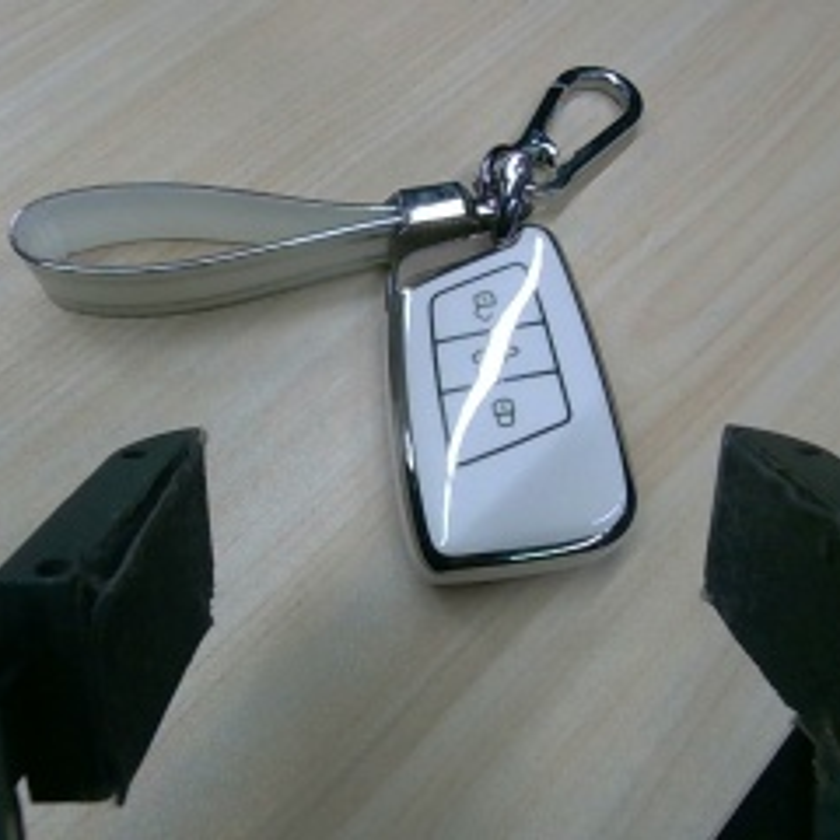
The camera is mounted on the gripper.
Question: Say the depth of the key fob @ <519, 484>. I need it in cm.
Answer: around 12.7 cm

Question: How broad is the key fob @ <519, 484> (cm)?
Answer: around 3.8 cm

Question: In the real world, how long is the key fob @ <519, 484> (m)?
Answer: around 0.058 m

